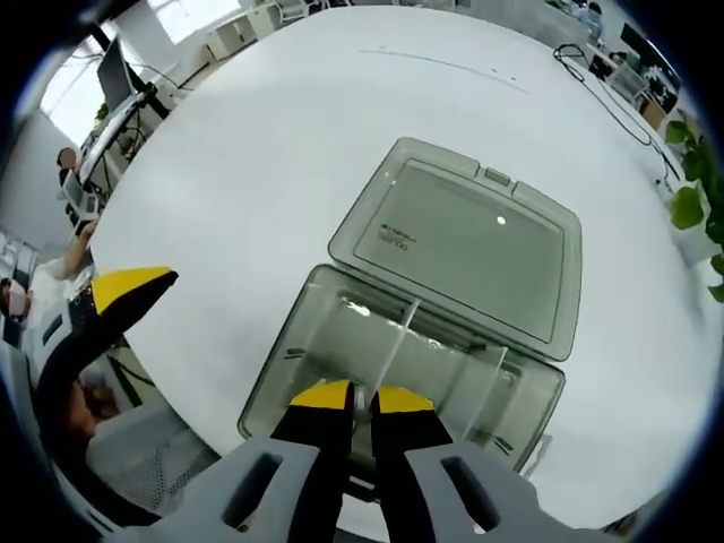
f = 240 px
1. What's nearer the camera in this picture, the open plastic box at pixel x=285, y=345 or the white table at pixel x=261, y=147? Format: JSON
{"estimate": "open plastic box"}
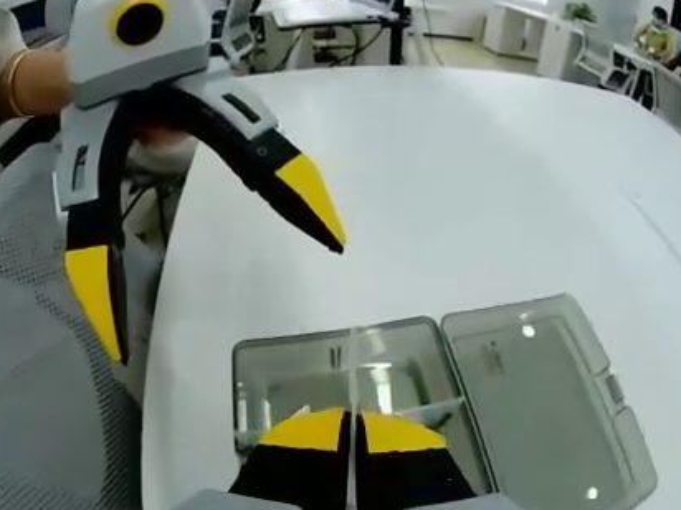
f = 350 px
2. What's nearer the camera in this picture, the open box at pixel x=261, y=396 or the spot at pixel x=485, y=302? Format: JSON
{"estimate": "open box at pixel x=261, y=396"}
